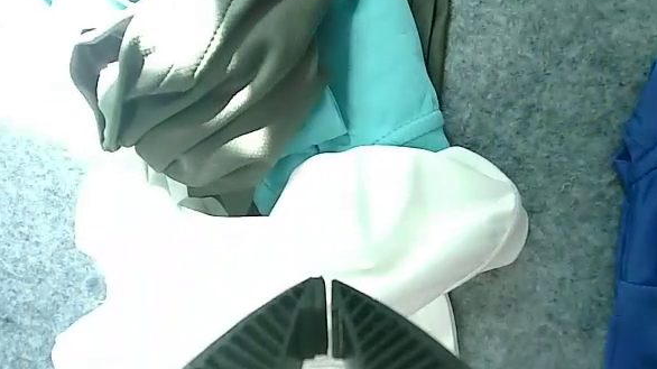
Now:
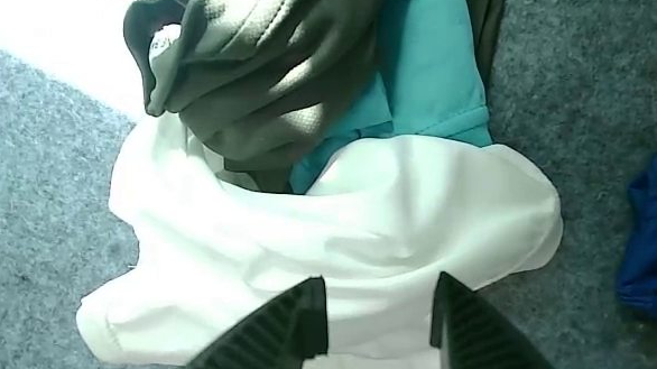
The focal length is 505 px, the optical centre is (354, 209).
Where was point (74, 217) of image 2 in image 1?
[51, 255]
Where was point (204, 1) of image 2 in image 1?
[138, 38]
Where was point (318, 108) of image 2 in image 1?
[267, 130]
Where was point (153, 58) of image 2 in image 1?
[100, 97]
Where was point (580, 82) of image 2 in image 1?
[532, 77]
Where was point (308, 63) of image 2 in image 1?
[250, 88]
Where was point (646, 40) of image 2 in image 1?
[593, 30]
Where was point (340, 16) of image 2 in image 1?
[276, 39]
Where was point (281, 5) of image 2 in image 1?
[214, 34]
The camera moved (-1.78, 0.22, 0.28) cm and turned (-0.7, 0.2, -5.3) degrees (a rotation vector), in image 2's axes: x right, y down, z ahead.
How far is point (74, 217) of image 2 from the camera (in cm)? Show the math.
In image 1: (51, 255)
Lens distortion: small
With the camera's turn undone = (51, 255) rotated by (0.7, -0.2, 5.3) degrees = (46, 221)
Disparity in x = 46 - 74 = -28 px
Pixels from centre = 46 - 354 = -308 px
Depth = (focal length · move right - pixels from centre · move ahead) / disparity = (505 · (-1.78) - (-308) · 0.28) / (-28) = (-898.9 - (-86.24)) / (-28) = -812.66 / (-28) = 29.0 cm
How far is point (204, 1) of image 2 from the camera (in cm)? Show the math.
In image 1: (138, 38)
Lens distortion: small
With the camera's turn undone = (138, 38) rotated by (0.7, -0.2, 5.3) degrees = (152, 11)
Disparity in x = 152 - 204 = -52 px
Pixels from centre = 152 - 354 = -202 px
Depth = (focal length · move right - pixels from centre · move ahead) / disparity = (505 · (-1.78) - (-202) · 0.28) / (-52) = (-898.9 - (-56.56)) / (-52) = -842.34 / (-52) = 16.2 cm
